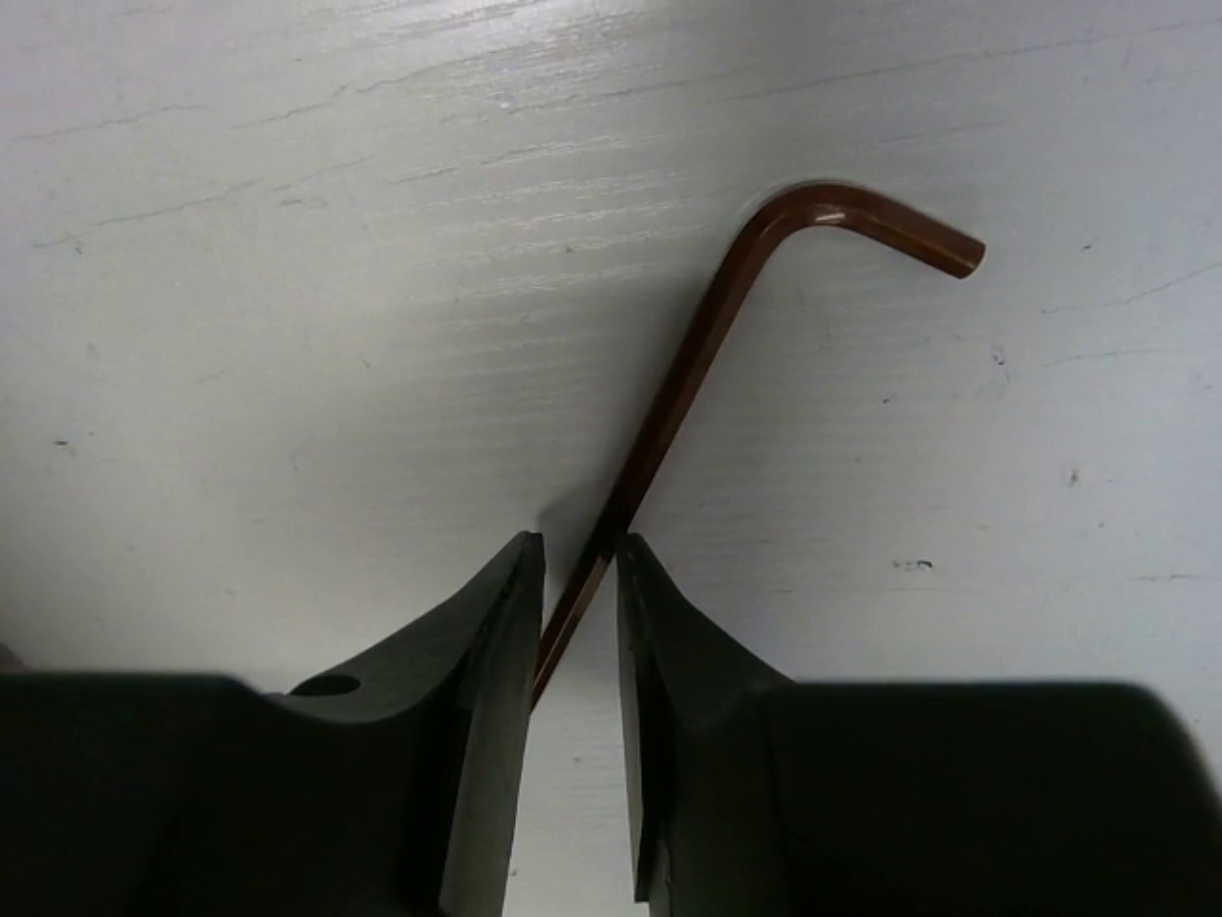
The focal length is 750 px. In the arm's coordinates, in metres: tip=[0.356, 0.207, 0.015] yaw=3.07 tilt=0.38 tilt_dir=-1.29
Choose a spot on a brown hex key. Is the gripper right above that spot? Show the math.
Brown hex key: at (854, 209)
Spot straight below the gripper: (582, 543)
Gap right in the image ≈ 0.042 m
Gap up in the image ≈ 0.067 m
Image right, in the arm's axes = (cos(yaw), sin(yaw)) = (cos(3.07), sin(3.07)) = (-0.997, 0.072)
Image up, in the arm's axes = (-sin(yaw), cos(yaw)) = (-0.072, -0.997)
Move = gap right × image right + gap up × image up = 0.042 × (-0.997, 0.072) + 0.067 × (-0.072, -0.997) = (-0.047, -0.064) m
Goal = tip + move = (0.356, 0.207) + (-0.047, -0.064) = (0.309, 0.143) m
Distance to move = √((-0.047)² + (-0.064)²) = 0.079 m
Lined up (within 0.02 m)? 0.079 ≥ 0.02, so no
